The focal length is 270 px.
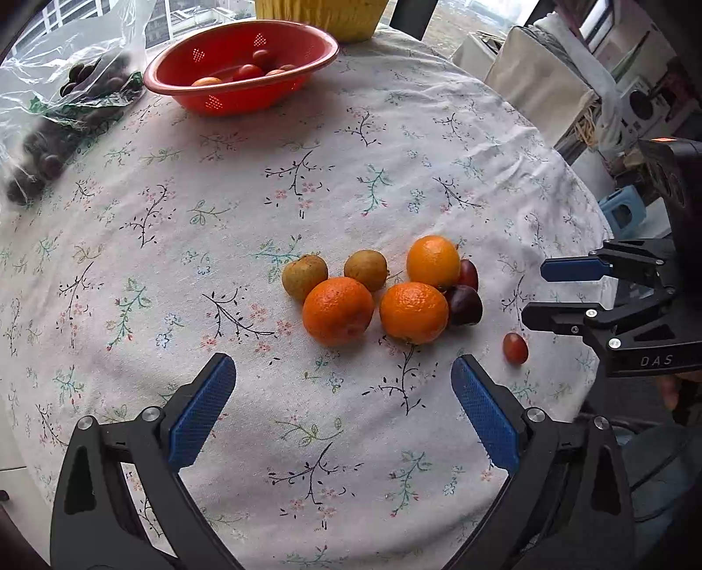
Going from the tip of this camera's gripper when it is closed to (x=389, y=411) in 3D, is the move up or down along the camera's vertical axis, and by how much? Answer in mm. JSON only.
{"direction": "down", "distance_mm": 45}

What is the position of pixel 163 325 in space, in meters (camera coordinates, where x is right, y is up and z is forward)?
(-0.113, -0.028, 0.142)

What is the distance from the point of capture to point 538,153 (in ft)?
0.94

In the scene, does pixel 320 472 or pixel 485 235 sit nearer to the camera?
pixel 320 472

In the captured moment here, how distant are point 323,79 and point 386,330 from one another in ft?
0.93

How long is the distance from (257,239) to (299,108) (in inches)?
5.96

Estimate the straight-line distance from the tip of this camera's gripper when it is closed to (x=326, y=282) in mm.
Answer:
37

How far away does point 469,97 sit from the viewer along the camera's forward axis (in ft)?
0.98

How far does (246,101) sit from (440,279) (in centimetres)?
20.9

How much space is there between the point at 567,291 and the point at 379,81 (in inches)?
12.87

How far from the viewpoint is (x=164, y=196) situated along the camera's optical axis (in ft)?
0.56

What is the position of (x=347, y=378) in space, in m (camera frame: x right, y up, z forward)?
(0.002, -0.058, 0.154)

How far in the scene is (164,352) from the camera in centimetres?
13.6

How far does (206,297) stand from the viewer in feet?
0.51

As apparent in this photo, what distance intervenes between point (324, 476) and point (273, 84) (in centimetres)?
28.5

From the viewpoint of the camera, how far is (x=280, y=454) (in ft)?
0.42

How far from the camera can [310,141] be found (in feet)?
0.69

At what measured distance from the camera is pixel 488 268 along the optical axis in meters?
0.20

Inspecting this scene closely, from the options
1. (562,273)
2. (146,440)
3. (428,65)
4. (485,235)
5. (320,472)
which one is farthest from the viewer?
(428,65)

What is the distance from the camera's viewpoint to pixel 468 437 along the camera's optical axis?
154 mm

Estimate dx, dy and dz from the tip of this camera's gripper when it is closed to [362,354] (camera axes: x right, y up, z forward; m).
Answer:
(0.012, -0.010, 0.030)

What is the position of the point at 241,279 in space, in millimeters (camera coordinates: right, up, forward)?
(-64, 1, 163)

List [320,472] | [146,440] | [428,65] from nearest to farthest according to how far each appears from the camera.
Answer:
[146,440], [320,472], [428,65]

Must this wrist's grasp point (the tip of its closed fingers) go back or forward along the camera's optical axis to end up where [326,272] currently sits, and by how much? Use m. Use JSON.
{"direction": "forward", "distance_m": 0.026}

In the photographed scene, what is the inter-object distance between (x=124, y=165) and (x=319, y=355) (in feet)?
0.80

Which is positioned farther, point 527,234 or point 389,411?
point 527,234
